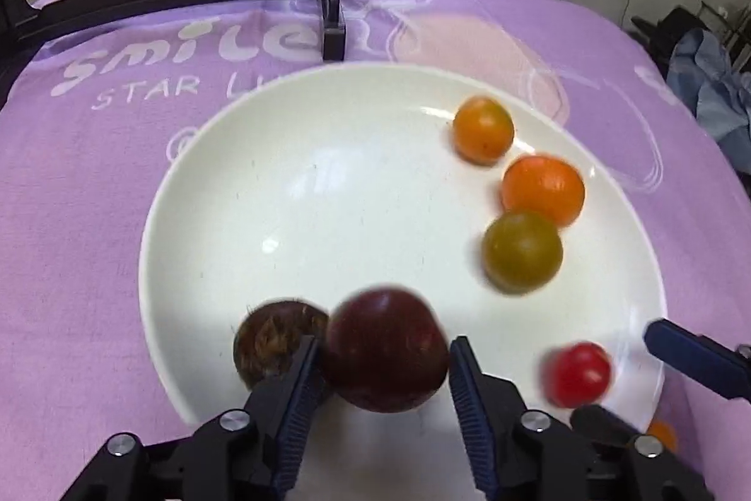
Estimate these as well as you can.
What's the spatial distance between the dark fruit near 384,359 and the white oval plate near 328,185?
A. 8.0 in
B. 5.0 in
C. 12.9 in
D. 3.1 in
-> B. 5.0 in
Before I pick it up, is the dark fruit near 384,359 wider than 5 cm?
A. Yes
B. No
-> B. No
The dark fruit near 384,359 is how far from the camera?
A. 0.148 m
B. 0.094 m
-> B. 0.094 m
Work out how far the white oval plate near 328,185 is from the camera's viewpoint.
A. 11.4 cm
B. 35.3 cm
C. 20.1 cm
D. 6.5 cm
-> C. 20.1 cm
